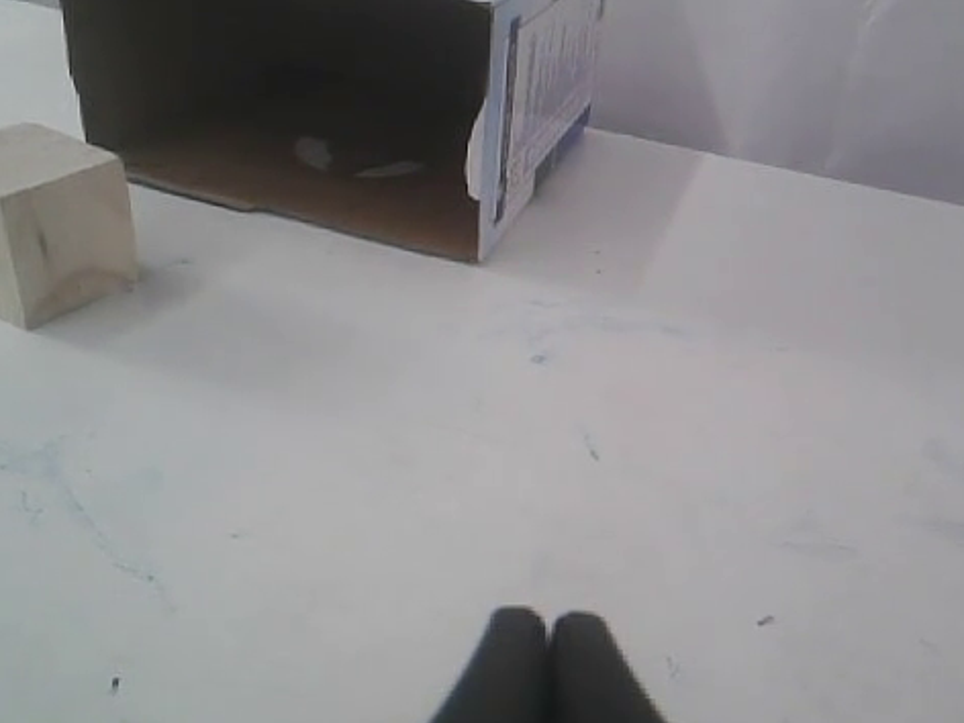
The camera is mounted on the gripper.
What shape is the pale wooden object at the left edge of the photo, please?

It is shaped like a cube.

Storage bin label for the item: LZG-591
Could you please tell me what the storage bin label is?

LZG-591

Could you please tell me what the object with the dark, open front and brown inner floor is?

An open cardboard box

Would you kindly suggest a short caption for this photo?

Wooden block and open box on a white table

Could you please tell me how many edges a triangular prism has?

A triangular prism has nine edges.

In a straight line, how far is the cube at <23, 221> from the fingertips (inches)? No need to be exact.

15 inches.

